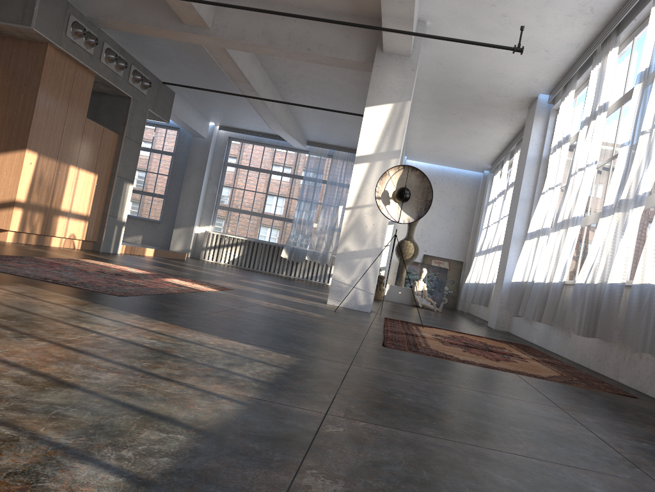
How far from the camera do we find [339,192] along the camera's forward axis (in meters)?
16.4

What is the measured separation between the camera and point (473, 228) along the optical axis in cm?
1591

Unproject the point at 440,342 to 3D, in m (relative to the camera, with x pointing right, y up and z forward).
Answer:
(0.81, -0.77, 5.17)

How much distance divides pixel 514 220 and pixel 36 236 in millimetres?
7406

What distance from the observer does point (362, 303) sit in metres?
7.53

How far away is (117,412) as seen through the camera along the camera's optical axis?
1495 mm

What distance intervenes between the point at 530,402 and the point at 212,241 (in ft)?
47.6

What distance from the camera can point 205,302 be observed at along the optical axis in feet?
15.5

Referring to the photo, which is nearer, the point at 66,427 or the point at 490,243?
the point at 66,427

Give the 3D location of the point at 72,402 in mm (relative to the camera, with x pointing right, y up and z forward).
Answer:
(-742, -383, 1508)

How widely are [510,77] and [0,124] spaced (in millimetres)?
7397

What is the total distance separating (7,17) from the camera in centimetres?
711

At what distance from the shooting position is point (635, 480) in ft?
5.97

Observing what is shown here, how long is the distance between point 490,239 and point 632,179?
7.79 metres

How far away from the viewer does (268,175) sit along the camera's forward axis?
16.8 metres

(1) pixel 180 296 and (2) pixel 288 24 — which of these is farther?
(2) pixel 288 24

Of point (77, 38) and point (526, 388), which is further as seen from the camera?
point (77, 38)

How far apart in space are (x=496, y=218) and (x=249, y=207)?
744 cm

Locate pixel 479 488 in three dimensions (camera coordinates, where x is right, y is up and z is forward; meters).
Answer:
(0.33, -0.59, 1.45)

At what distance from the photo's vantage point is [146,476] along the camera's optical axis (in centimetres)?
114

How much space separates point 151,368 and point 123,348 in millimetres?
317

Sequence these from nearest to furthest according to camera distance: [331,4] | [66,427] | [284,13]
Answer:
[66,427]
[284,13]
[331,4]

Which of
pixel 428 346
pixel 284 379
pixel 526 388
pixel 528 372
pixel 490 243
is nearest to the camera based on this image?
pixel 284 379
